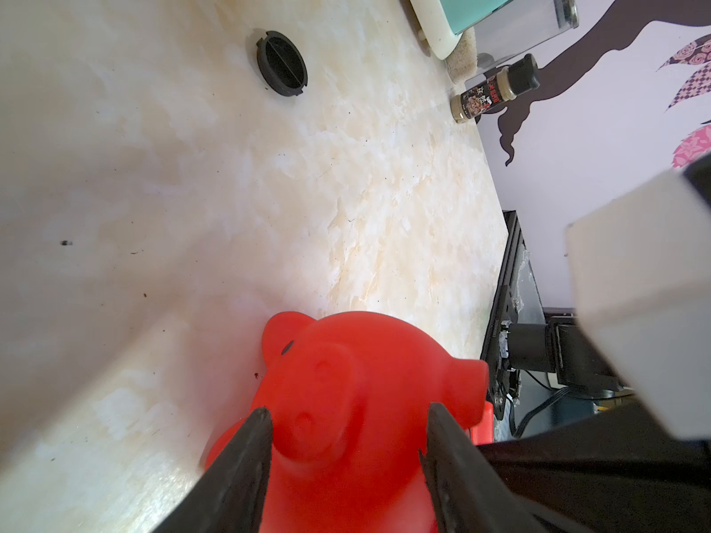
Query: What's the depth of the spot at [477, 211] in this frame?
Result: 18.8 inches
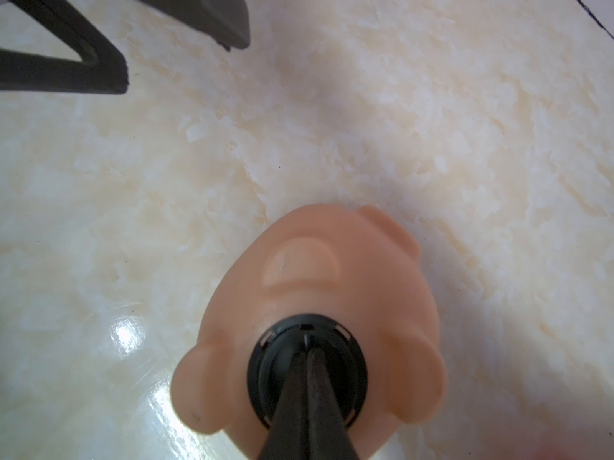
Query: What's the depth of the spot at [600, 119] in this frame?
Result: 11.0 inches
